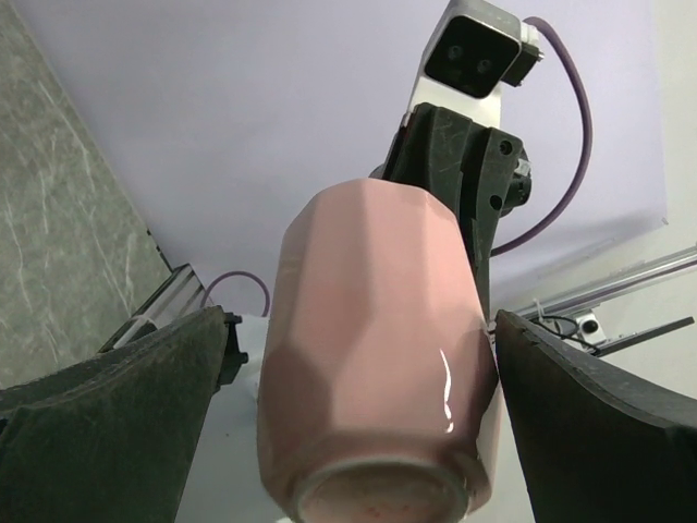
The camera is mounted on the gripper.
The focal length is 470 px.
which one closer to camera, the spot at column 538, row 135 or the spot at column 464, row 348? The spot at column 464, row 348
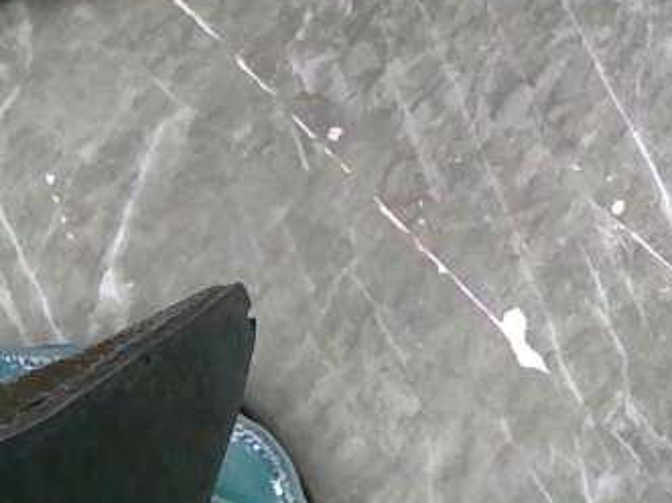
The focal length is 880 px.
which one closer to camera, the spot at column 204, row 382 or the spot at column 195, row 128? The spot at column 204, row 382
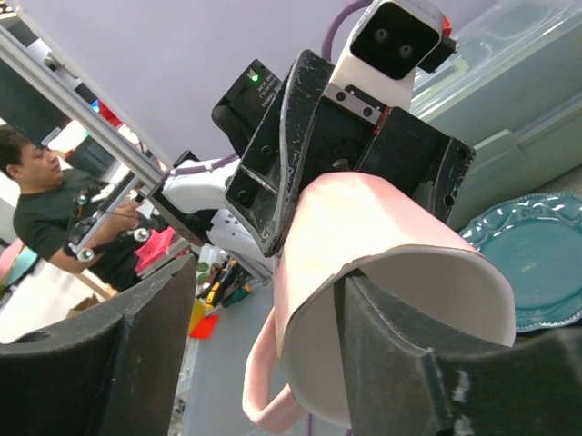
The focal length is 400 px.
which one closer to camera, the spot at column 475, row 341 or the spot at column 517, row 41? The spot at column 475, row 341
